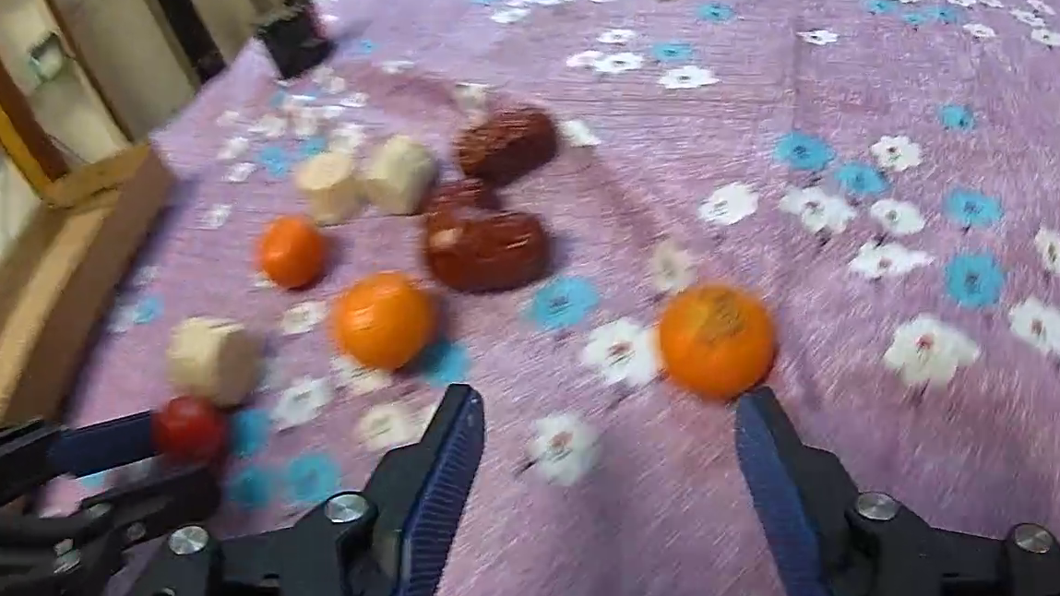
Camera's view: is leftward or rightward the way to push the tangerine seen at (292, 245) so it ends up touching the orange seen at (718, 338)?
[1] leftward
[2] rightward
=> 2
If the camera image were flipped horizontally, on which side of the tangerine seen at (292, 245) would the orange seen at (718, 338) appear, right or left?
[1] right
[2] left
=> 2
Which side edge, right or left, could the purple flowered cloth seen at (1015, 204) reach with the shorter sideways trip?
[1] left
[2] right
=> 2
